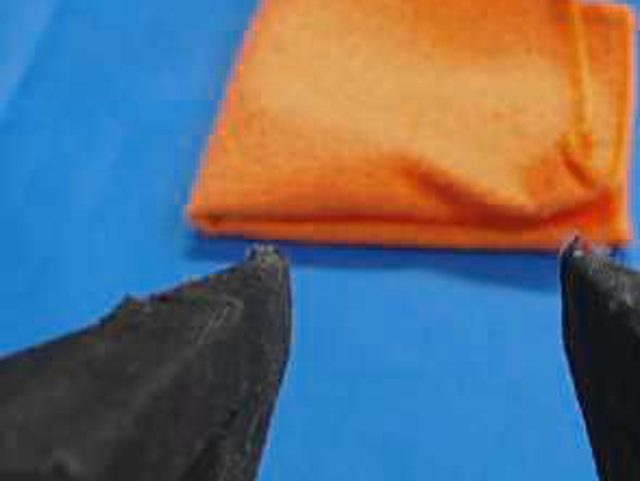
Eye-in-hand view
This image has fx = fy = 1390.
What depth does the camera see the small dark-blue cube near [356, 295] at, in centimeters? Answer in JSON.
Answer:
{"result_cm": null}
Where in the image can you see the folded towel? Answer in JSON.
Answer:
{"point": [414, 107]}
